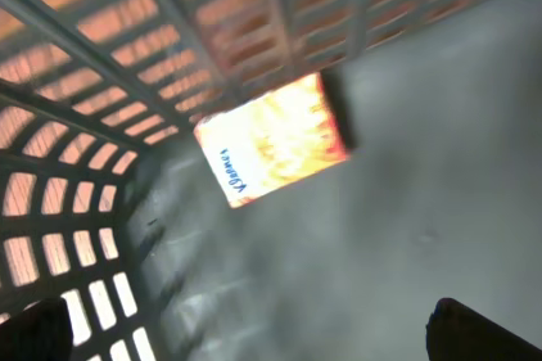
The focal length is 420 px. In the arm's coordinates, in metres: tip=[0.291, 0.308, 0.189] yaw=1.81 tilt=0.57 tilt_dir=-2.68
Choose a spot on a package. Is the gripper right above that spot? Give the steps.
Package: pixel (272, 140)
Spot straight below the gripper: (280, 257)
Gap right in the image ≈ -0.003 m
Gap up in the image ≈ 0.065 m
Image right, in the arm's axes = (cos(yaw), sin(yaw)) = (cos(1.81), sin(1.81)) = (-0.237, 0.972)
Image up, in the arm's axes = (-sin(yaw), cos(yaw)) = (-0.972, -0.237)
Move = gap right · image right + gap up · image up = -0.003 · (-0.237, 0.972) + 0.065 · (-0.972, -0.237) = (-0.062, -0.018) m
Target = tip + move = (0.291, 0.308) + (-0.062, -0.018) = (0.229, 0.290) m
Length of the move = √((-0.062)² + (-0.018)²) = 0.065 m
Lined up (within 0.02 m)? 0.065 ≥ 0.02, so no
